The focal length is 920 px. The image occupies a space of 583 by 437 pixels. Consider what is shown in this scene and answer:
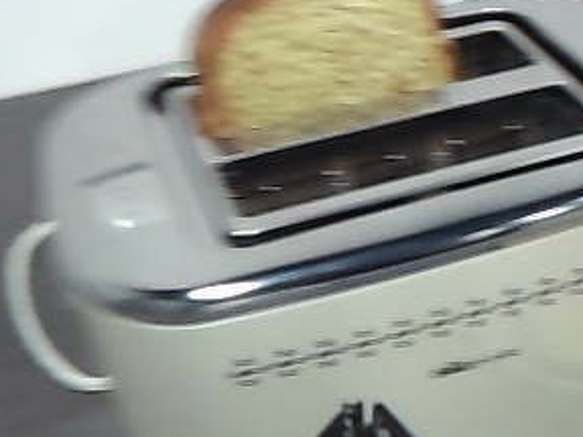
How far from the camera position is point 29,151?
2.373ft

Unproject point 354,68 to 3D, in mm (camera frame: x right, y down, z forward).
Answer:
(24, -58, 358)

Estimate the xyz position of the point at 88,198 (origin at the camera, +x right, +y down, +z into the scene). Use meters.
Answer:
(-0.071, -0.007, 0.330)

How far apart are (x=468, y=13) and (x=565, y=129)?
0.309ft

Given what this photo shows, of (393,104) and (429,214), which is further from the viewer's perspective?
(393,104)

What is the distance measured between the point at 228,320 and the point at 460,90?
13.6cm

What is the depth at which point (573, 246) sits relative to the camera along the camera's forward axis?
0.29 metres

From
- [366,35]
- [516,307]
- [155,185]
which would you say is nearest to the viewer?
[516,307]

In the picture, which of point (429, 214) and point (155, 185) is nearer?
point (429, 214)

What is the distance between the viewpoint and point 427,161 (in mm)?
330

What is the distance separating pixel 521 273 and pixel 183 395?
0.12 meters

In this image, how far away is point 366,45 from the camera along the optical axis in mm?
354

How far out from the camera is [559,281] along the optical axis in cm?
30.3

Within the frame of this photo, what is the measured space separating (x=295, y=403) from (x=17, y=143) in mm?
487

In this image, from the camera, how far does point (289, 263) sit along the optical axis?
286 millimetres

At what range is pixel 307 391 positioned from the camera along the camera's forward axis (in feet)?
1.01

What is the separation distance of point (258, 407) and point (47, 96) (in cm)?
53.5

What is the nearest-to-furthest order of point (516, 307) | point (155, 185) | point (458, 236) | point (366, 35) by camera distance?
1. point (458, 236)
2. point (516, 307)
3. point (155, 185)
4. point (366, 35)

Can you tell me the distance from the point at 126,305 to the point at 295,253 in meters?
0.06

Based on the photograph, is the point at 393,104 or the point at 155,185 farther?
the point at 393,104

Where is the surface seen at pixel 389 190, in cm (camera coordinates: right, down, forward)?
(3.2, -0.9, 30.5)

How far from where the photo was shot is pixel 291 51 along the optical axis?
347 mm

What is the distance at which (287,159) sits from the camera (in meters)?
0.34
